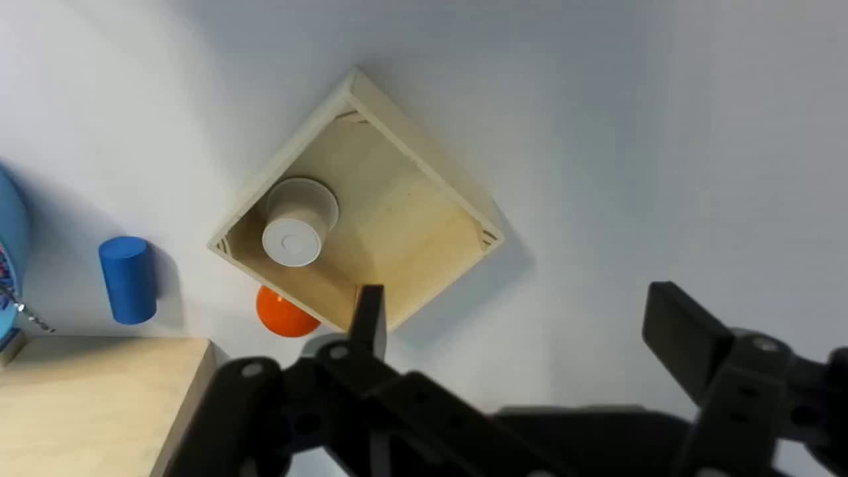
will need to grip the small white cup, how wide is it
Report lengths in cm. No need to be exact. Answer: About 4 cm
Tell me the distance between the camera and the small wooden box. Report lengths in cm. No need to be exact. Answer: About 36 cm
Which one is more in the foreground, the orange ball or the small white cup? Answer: The small white cup
